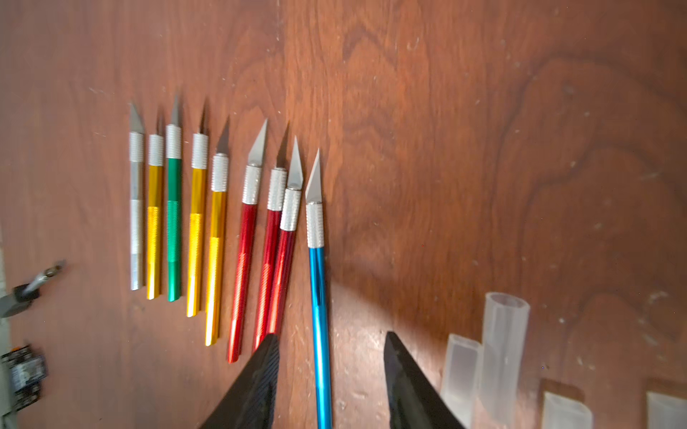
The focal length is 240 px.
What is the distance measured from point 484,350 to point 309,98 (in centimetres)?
12.9

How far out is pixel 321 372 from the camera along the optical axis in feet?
0.406

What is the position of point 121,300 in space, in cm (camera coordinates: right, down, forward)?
(-18.3, 7.4, 21.0)

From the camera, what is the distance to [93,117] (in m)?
0.213

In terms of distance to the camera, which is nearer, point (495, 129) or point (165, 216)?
point (495, 129)

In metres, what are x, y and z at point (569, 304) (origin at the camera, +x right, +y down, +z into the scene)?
(0.083, 0.030, 0.084)

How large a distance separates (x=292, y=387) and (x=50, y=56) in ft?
1.211

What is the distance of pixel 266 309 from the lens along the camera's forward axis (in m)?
0.137

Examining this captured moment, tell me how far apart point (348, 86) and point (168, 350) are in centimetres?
21.6

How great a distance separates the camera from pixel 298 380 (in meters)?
0.135

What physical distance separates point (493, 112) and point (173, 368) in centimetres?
25.0

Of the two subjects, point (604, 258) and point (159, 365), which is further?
point (159, 365)

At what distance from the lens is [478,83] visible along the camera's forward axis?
0.299ft

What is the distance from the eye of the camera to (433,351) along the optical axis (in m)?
0.103

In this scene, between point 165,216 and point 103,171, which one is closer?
point 165,216

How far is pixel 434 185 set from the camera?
100mm

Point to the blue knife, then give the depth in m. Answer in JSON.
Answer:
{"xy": [317, 283], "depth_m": 0.122}

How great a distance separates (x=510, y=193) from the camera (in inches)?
3.51
